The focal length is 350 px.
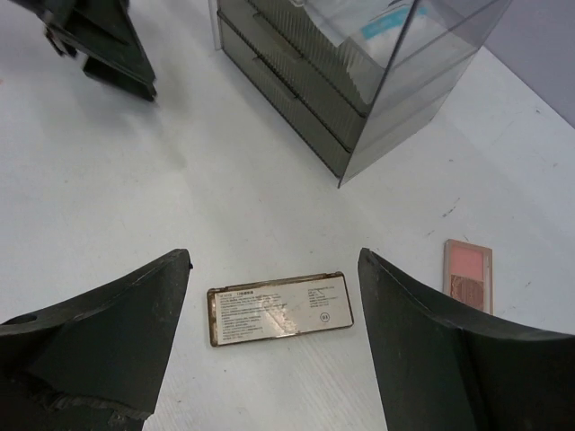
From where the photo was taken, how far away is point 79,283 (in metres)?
0.325

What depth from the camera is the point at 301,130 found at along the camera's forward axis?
39.5cm

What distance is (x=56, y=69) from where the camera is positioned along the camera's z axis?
1.394ft

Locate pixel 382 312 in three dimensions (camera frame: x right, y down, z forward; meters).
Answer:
(0.031, 0.029, 0.114)

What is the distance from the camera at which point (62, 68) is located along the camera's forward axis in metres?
0.426

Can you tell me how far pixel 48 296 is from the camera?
318 millimetres

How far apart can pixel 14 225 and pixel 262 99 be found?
296 mm

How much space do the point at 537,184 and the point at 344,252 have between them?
253 millimetres

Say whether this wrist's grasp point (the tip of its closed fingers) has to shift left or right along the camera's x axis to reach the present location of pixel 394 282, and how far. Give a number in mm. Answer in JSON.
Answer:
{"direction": "right", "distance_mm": 38}

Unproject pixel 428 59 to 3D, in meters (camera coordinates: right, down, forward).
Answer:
(0.110, -0.127, 0.274)

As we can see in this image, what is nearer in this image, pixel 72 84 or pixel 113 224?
pixel 113 224

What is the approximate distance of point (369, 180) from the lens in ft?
1.290

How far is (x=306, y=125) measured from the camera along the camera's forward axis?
372 millimetres

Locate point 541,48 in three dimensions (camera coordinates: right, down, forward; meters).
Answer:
(0.321, -0.218, 0.440)

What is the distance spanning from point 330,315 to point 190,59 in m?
0.358

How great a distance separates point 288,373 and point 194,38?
426 mm

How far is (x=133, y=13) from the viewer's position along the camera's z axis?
47.4 centimetres

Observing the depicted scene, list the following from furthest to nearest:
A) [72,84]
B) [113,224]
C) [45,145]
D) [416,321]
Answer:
[72,84]
[45,145]
[113,224]
[416,321]

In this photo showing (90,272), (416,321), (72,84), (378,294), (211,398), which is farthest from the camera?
(72,84)

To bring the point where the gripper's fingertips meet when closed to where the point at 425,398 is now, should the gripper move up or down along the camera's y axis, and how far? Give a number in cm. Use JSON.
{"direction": "down", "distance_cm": 2.4}

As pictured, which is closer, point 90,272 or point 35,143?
point 90,272

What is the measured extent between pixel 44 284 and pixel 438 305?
0.354m

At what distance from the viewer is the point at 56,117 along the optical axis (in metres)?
0.397

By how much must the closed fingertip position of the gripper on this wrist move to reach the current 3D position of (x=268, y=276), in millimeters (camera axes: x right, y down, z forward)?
(-13, 37, 192)

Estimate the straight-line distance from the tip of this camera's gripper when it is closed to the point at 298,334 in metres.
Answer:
0.184

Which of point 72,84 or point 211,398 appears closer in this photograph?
point 211,398

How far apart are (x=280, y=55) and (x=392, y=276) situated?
287mm
